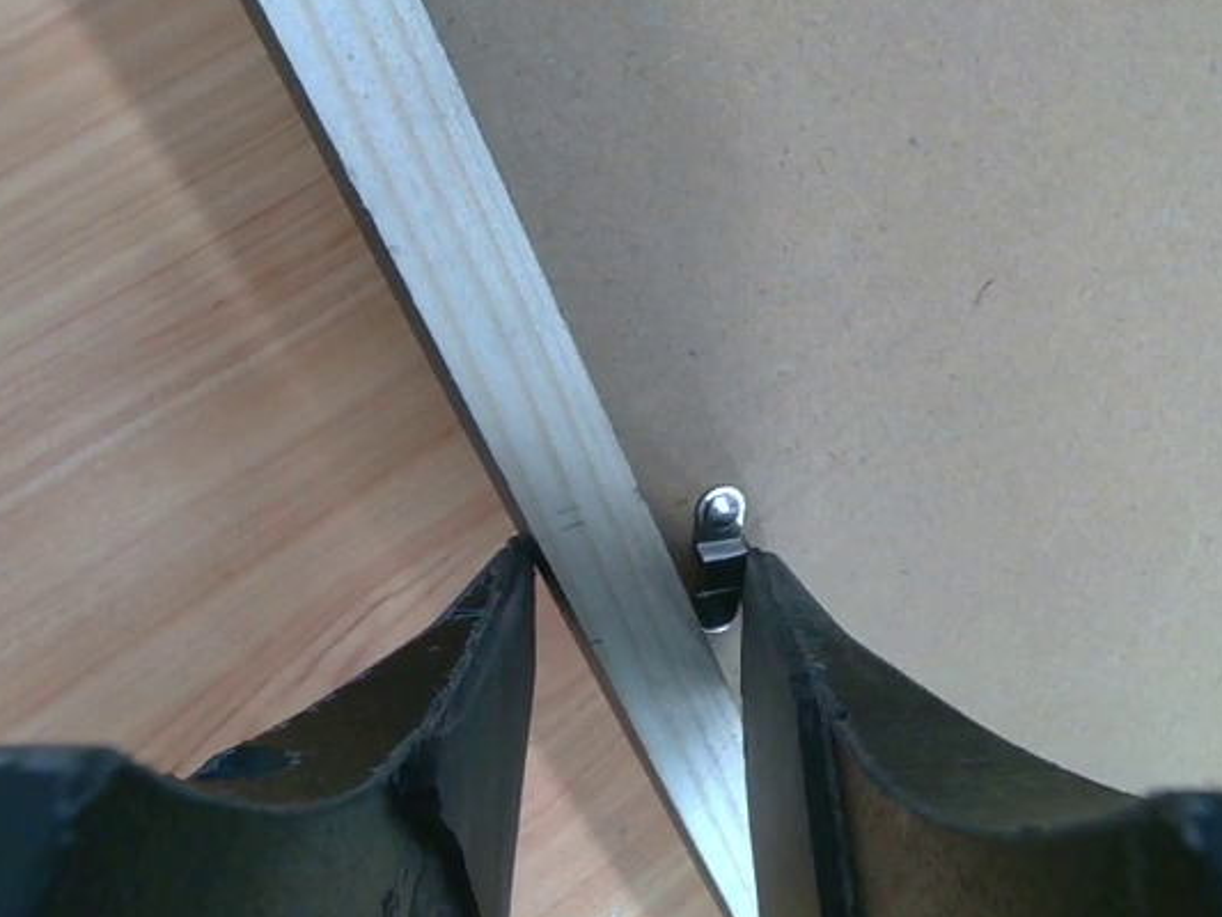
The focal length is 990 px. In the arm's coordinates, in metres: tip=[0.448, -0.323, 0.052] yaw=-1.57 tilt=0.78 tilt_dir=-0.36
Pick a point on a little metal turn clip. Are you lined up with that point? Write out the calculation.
Little metal turn clip: at (721, 551)
Going straight down, the gripper lands at: (639, 572)
Offset right in the picture ≈ 0.013 m
Offset up in the picture ≈ 0.002 m
Picture right, in the arm's axes = (cos(yaw), sin(yaw)) = (cos(-1.57), sin(-1.57)) = (0.001, -1.000)
Picture up, in the arm's axes = (-sin(yaw), cos(yaw)) = (1.000, 0.001)
Move = offset right × picture right + offset up × picture up = 0.013 × (0.001, -1.000) + 0.002 × (1.000, 0.001) = (0.002, -0.013) m
Goal = tip + move = (0.448, -0.323) + (0.002, -0.013) = (0.450, -0.336) m
Length of the move = √(0.002² + (-0.013)²) = 0.013 m
Lined up (within 0.02 m)? 0.013 < 0.02, so yes
